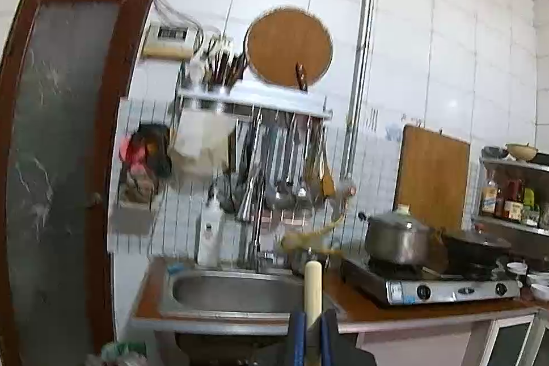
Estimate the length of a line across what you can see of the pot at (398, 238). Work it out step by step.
Physical size ≈ 24.5 cm
Edges: (364, 243), (431, 231)
Size in the image = √((431 - 364)² + (243 - 231)²) = 68 px
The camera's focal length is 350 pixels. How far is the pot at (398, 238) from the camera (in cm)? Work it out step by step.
Depth = focal length × physical size / size in the image = 350 × 24.5 / 68 = 126.1 cm
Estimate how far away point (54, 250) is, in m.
1.151
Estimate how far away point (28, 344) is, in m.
1.163
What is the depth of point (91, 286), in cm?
121.4
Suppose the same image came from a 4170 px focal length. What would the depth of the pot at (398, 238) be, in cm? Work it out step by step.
Depth = focal length × physical size / size in the image = 4170 × 24.5 / 68 = 1502.4 cm
